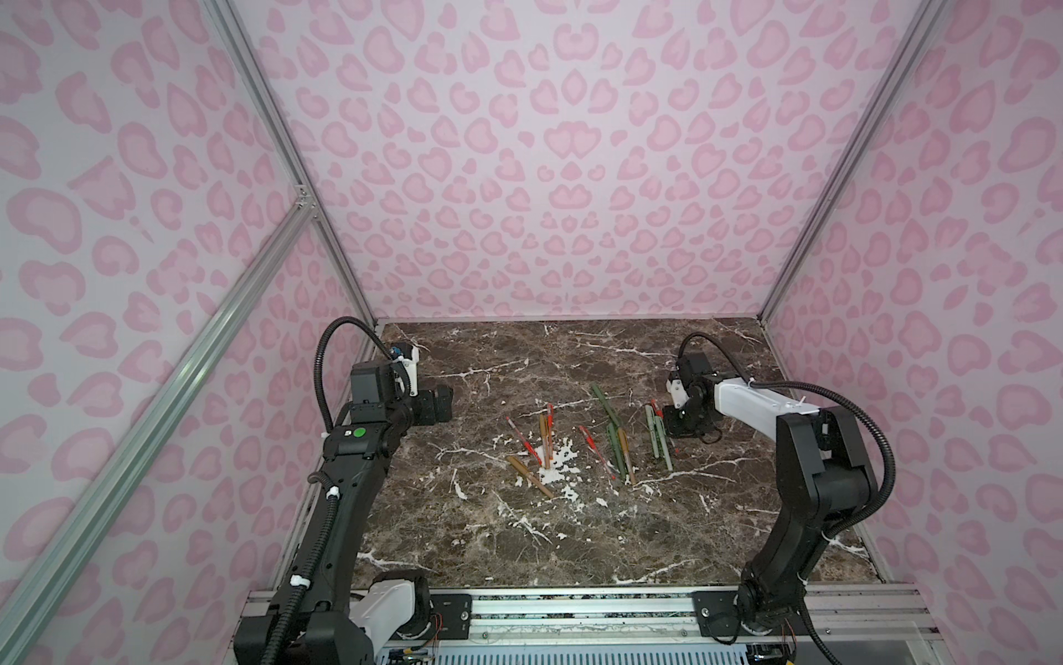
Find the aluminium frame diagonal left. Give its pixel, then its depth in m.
(262, 263), 0.787 m
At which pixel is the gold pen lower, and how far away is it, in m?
(520, 466), 0.932 m
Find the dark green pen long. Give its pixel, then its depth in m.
(593, 384), 1.070 m
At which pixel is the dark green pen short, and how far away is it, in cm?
(613, 435), 97.4 cm
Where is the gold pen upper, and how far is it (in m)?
(543, 421), 1.004 m
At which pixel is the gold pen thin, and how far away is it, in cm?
(622, 432), 98.6 cm
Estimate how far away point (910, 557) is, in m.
0.791
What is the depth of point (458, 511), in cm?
87.6
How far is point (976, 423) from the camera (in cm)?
67.0
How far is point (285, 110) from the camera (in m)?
0.834
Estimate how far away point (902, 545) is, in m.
0.808
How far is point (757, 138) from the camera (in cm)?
88.6
